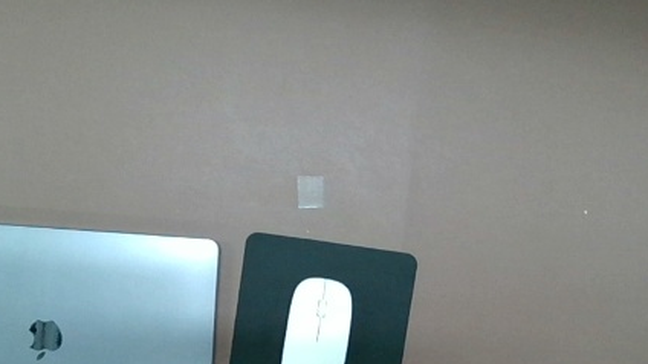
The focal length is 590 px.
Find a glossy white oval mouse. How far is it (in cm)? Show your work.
Pixel: (315, 337)
Endpoints: (286, 332), (348, 343)
Apparent size = sqrt((348 - 286)^2 + (343 - 332)^2) = 63 px
True size ≈ 6.0 cm
Distance from the camera = focal length * true size / apparent size = 590 * 6.0 / 63 = 56.2 cm
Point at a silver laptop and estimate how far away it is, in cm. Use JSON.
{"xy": [46, 343], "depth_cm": 54.3}
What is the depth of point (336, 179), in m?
0.556
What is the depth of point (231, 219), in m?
0.555
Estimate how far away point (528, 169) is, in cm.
56.3
